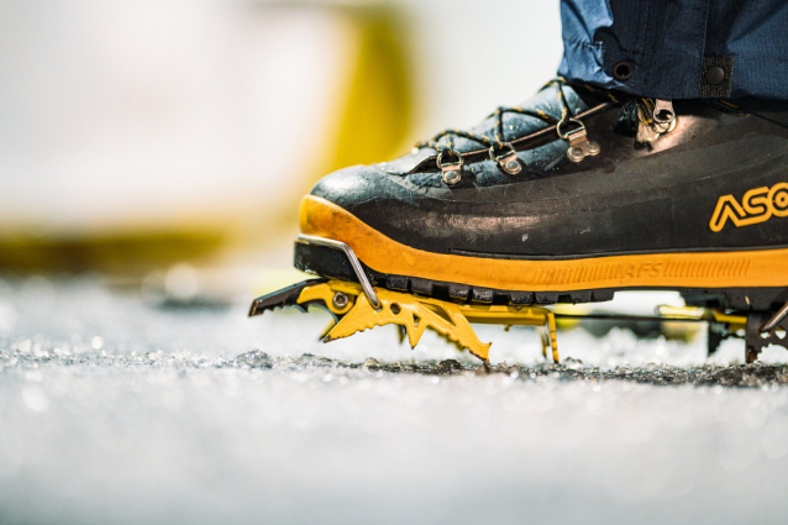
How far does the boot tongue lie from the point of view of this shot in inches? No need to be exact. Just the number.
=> 18
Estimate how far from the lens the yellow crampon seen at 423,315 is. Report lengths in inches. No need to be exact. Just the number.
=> 17
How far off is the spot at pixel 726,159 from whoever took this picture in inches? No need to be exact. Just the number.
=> 17
